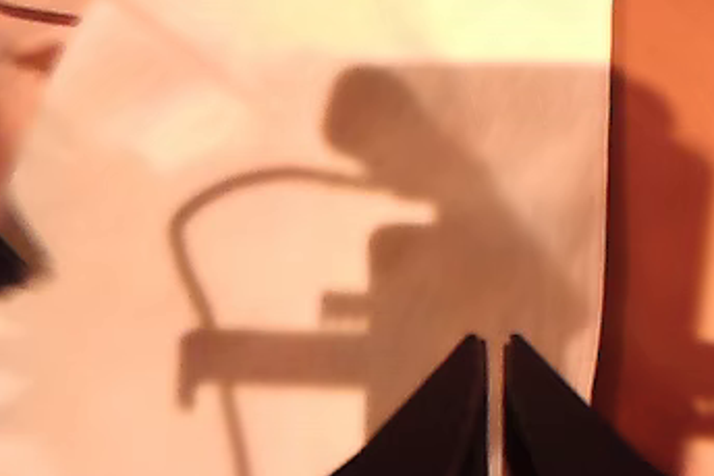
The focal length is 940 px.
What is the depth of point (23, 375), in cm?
28.8
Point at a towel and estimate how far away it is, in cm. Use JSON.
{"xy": [314, 161], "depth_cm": 28.6}
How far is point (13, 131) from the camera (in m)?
0.306
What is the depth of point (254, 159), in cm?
28.9
